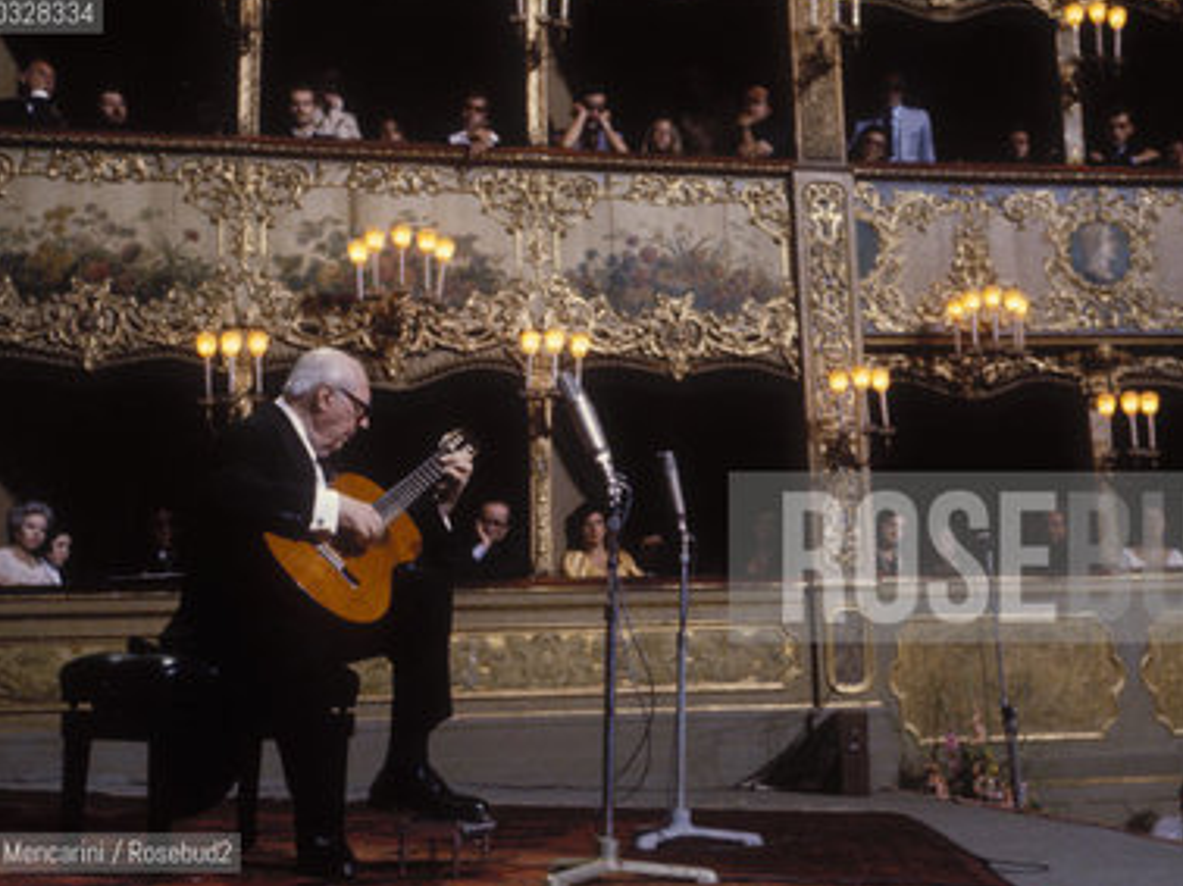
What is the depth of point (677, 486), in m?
5.164
